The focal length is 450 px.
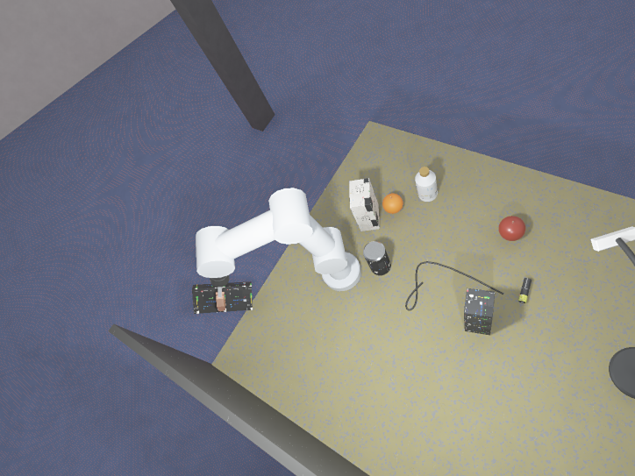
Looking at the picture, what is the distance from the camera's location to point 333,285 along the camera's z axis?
141.9 centimetres

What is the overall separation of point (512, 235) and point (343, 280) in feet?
1.694

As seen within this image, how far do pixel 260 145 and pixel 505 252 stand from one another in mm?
1861

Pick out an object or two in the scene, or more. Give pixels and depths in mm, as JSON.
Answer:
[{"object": "box", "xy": [233, 297], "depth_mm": 1456}, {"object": "battery", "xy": [524, 290], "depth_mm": 1255}]

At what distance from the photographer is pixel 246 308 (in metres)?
1.471

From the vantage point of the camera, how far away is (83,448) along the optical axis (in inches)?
89.77

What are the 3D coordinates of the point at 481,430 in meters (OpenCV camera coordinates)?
(0.419, 0.494, 1.156)

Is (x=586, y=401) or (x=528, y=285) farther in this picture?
(x=528, y=285)

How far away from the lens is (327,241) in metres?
1.234

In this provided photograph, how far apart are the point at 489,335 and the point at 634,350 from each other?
1.119 ft

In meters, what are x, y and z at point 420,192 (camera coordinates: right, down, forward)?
(0.332, -0.147, 1.456)

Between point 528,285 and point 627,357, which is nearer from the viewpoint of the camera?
point 627,357

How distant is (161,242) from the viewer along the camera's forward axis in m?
2.723

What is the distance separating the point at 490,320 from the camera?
1127 mm

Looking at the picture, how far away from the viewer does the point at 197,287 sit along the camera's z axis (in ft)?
4.708

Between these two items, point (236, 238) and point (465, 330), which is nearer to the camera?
point (236, 238)

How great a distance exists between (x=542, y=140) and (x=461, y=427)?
5.483 feet

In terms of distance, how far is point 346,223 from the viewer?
1.546 meters
